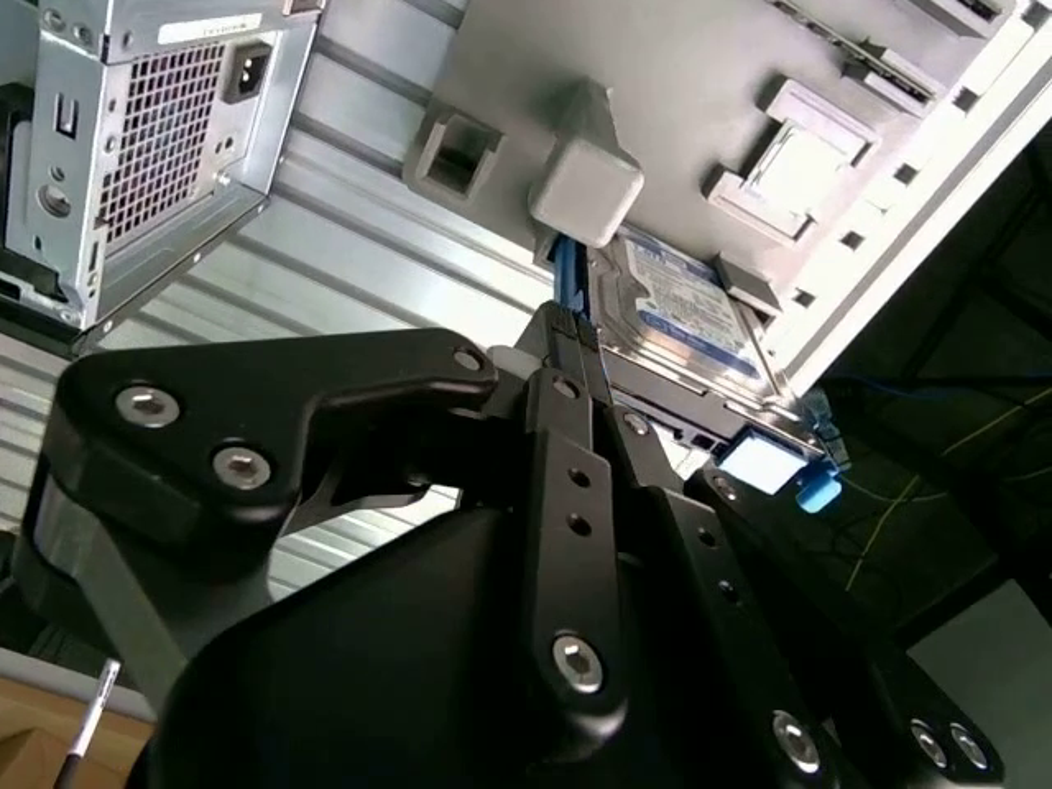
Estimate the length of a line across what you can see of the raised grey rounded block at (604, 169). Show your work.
True size ≈ 3.0 cm
Edges: (553, 147), (642, 185)
Apparent size = √((642 - 553)² + (185 - 147)²) = 97 px
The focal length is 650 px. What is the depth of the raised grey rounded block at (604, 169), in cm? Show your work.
Distance from the camera = focal length × true size / apparent size = 650 × 3.0 / 97 = 20.1 cm
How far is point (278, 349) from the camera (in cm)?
9.2
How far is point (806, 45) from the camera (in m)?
0.30
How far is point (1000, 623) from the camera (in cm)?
154.9
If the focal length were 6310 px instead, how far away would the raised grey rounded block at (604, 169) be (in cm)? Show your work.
Distance from the camera = focal length × true size / apparent size = 6310 × 3.0 / 97 = 195.2 cm
